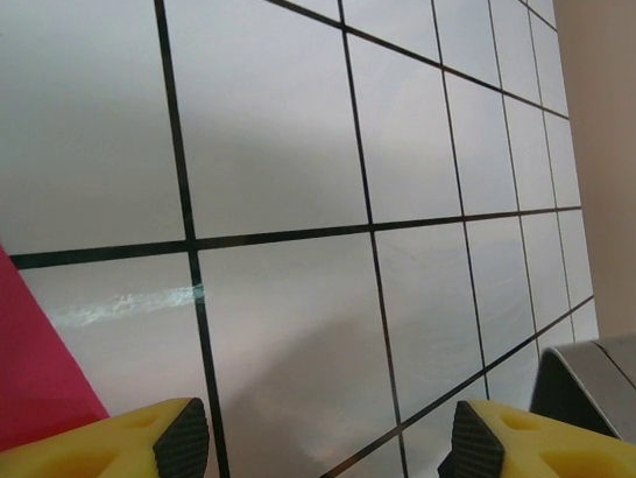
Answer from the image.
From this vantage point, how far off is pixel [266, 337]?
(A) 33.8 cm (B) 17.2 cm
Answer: B
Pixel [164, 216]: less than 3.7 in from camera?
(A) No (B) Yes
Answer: A
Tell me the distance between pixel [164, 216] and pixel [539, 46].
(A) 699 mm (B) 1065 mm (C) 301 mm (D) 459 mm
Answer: D
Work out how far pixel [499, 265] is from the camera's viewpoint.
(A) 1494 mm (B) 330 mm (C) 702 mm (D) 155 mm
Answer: B
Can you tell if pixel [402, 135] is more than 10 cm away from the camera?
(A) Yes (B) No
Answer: A
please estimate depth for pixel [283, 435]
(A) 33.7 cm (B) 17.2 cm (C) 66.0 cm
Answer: B
